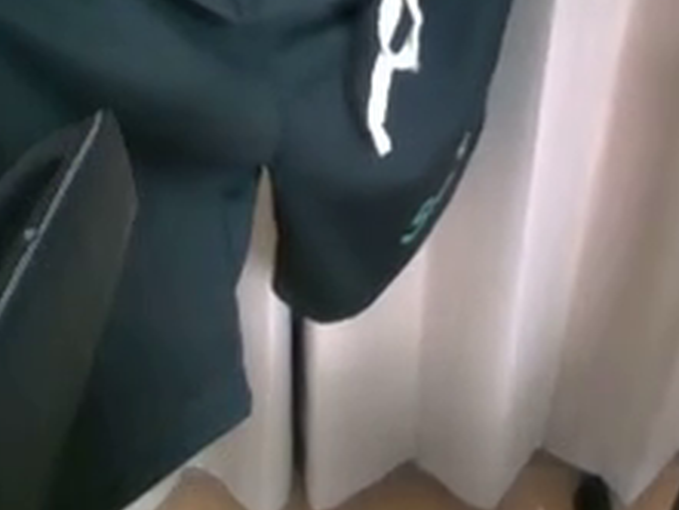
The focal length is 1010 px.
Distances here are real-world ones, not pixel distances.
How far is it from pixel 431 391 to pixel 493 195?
34.3 centimetres

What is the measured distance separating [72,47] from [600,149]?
2.070ft

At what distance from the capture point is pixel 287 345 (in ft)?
3.352

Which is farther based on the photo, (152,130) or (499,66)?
(499,66)

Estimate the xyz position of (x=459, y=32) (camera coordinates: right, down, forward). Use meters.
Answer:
(0.084, -0.157, 0.685)

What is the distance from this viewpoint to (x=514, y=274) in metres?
0.939

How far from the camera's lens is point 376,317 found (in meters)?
1.040

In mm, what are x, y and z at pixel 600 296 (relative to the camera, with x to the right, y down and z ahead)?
(282, 43, 1063)

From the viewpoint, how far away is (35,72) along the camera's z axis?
39.8cm

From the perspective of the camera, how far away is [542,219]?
901mm

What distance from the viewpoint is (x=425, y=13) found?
66.3cm

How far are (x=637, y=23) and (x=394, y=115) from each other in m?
0.348

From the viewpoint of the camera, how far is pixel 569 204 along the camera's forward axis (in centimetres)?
93.7

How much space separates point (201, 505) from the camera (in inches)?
50.29

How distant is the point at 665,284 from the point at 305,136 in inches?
21.33

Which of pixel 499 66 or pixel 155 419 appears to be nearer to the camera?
pixel 155 419

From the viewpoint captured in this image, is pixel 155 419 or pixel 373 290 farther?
pixel 373 290

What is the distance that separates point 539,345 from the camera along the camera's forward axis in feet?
3.514

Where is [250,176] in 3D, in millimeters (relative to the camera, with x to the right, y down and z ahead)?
(-49, -46, 574)

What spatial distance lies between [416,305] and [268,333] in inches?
6.57

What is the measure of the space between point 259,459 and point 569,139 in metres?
0.536
